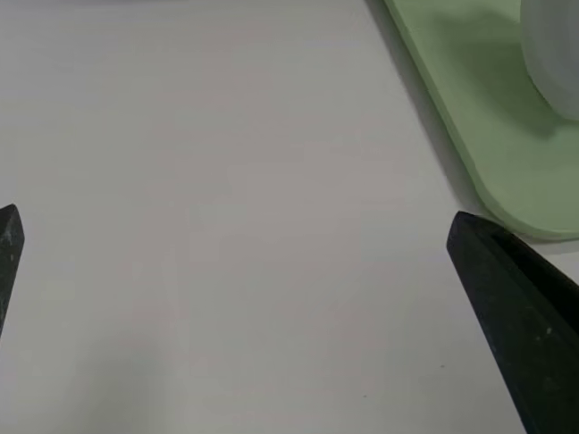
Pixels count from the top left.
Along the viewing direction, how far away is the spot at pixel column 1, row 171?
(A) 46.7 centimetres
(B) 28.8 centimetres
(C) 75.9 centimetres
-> (B) 28.8 centimetres
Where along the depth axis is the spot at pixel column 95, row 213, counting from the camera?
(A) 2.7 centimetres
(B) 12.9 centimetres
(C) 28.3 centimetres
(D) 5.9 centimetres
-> (C) 28.3 centimetres
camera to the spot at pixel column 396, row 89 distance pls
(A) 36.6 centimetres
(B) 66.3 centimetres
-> (A) 36.6 centimetres
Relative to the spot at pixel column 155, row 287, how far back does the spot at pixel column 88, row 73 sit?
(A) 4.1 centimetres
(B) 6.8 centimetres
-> (B) 6.8 centimetres
